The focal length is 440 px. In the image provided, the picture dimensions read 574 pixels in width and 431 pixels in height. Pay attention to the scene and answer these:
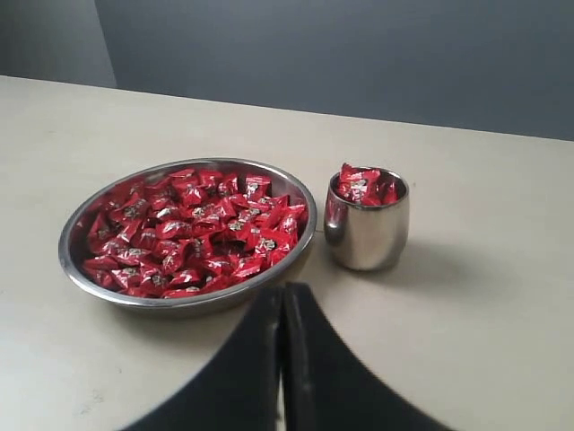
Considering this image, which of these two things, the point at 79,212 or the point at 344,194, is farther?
the point at 79,212

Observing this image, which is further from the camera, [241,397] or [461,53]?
[461,53]

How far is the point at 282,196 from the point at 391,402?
1.332 feet

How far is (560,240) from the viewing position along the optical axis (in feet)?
1.39

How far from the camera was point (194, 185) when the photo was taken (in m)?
0.49

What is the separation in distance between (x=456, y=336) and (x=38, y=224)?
428mm

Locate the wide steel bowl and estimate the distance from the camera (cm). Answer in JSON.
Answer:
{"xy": [76, 276], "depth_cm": 34.8}

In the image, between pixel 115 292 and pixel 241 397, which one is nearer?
pixel 241 397

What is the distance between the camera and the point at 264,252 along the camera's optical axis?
0.40 m

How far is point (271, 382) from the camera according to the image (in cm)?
7.2

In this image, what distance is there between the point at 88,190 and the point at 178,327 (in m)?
0.27

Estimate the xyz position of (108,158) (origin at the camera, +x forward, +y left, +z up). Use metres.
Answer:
(0.605, 0.242, 0.053)

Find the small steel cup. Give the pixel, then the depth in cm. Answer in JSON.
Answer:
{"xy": [366, 236], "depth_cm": 36.3}

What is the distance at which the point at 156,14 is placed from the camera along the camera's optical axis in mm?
1092

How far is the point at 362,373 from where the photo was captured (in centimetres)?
7.5

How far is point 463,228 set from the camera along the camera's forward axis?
44.4 centimetres

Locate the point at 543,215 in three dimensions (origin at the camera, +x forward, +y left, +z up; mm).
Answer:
(458, -265, -18)

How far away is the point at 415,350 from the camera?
1.066 ft

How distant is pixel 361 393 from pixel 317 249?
0.36m
